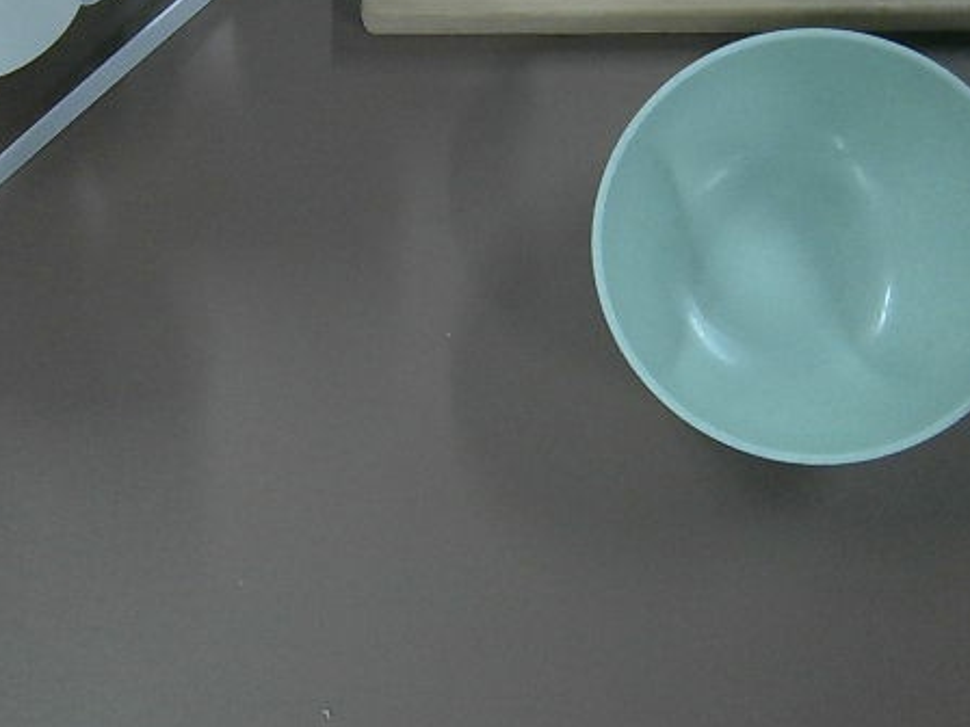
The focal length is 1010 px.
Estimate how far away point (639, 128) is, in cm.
31.9
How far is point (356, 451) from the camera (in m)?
0.371
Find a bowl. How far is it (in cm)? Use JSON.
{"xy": [817, 215], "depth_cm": 36.2}
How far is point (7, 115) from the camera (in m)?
0.390
